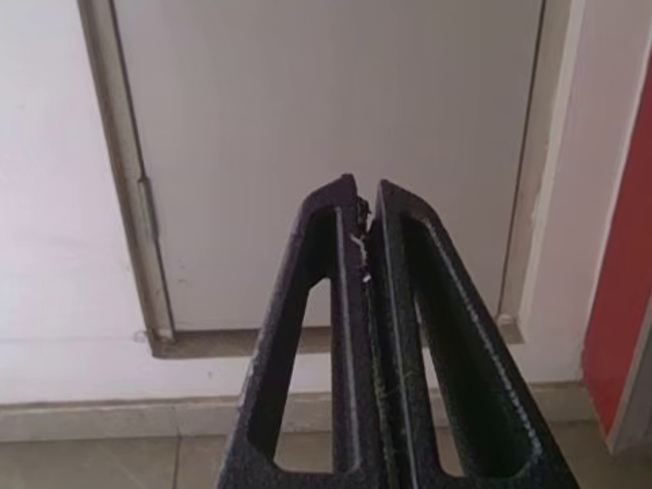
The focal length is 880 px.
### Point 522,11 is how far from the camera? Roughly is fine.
~42 in.

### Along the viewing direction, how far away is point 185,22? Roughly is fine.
~41 in.

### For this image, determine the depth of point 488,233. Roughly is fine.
~50 in.

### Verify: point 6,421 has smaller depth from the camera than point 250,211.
No.

